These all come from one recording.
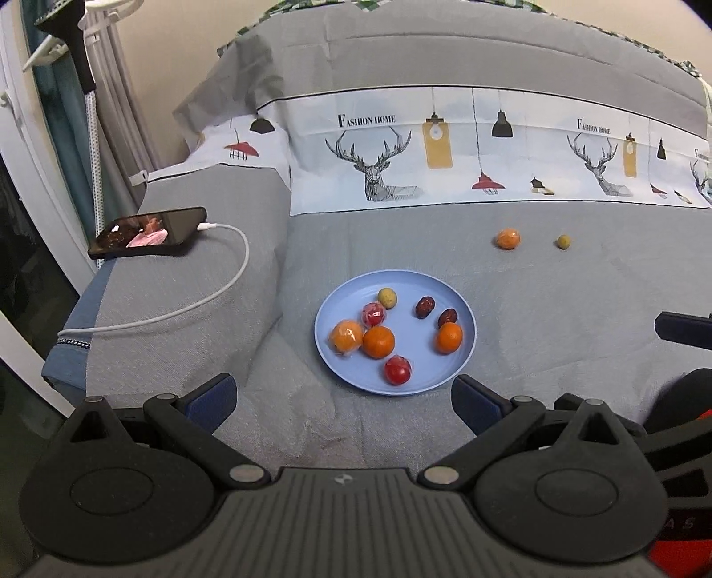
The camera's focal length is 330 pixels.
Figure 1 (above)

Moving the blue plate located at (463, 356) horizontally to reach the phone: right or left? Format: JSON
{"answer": "left"}
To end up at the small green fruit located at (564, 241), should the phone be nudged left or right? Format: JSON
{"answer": "right"}
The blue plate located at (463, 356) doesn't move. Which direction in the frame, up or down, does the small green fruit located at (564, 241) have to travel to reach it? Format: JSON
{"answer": "down"}
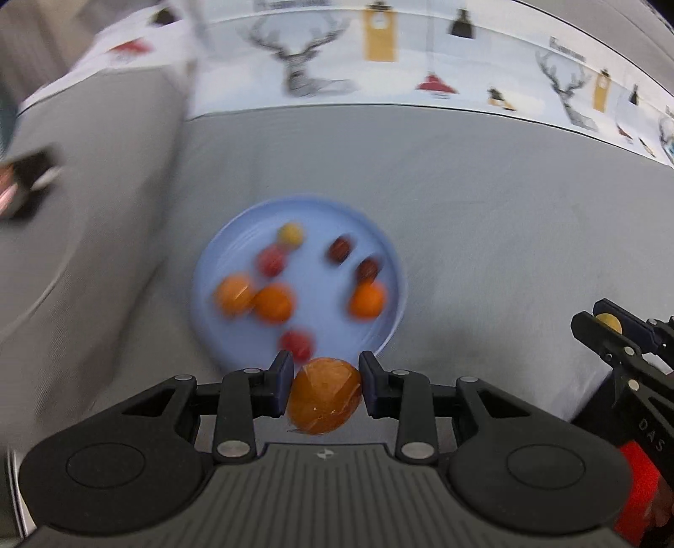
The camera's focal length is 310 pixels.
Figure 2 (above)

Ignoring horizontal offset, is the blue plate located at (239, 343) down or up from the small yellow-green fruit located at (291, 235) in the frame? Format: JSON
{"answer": "down"}
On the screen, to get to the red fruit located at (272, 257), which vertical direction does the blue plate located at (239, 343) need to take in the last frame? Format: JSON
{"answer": "up"}
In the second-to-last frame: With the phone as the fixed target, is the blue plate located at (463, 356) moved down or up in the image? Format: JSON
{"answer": "up"}
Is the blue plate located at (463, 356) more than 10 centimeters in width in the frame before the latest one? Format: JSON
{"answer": true}
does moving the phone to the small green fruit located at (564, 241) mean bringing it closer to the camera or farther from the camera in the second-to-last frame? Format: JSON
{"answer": "farther"}
